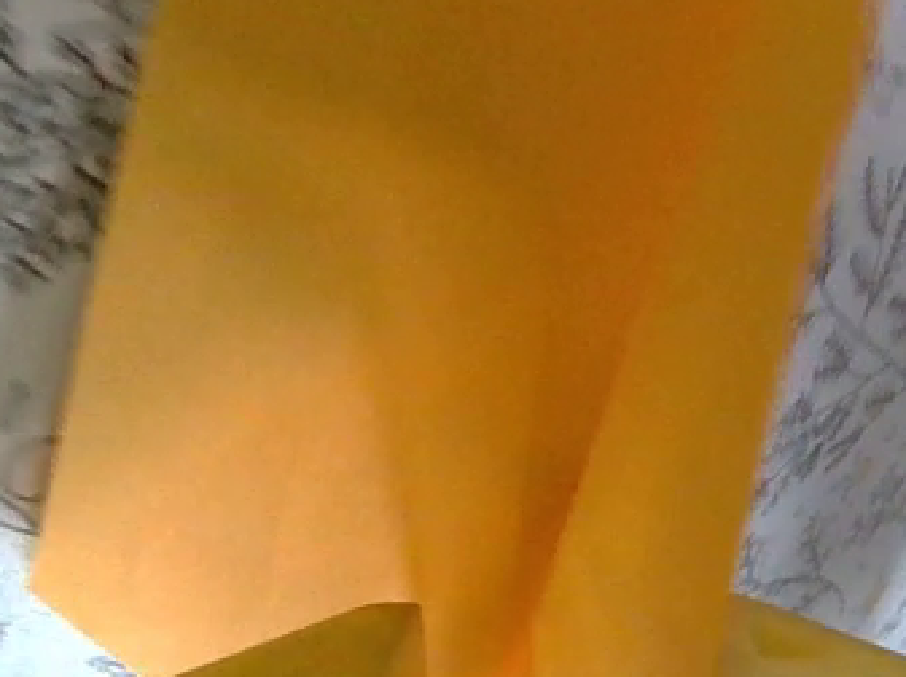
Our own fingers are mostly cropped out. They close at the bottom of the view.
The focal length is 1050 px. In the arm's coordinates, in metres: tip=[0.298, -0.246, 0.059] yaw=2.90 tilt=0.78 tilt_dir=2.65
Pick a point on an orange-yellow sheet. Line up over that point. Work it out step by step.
Orange-yellow sheet: at (509, 47)
Spot straight below the gripper: (305, 429)
Error right in the picture ≈ 0.032 m
Error up in the picture ≈ 0.036 m
Picture right, in the arm's axes = (cos(yaw), sin(yaw)) = (cos(2.90), sin(2.90)) = (-0.971, 0.239)
Picture up, in the arm's axes = (-sin(yaw), cos(yaw)) = (-0.239, -0.971)
Move = error right · picture right + error up · picture up = 0.032 · (-0.971, 0.239) + 0.036 · (-0.239, -0.971) = (-0.040, -0.027) m
Goal = tip + move = (0.298, -0.246) + (-0.040, -0.027) = (0.258, -0.273) m
Distance to move = √((-0.040)² + (-0.027)²) = 0.048 m
Lined up before the move (within 0.02 m)? 0.048 ≥ 0.02, so no
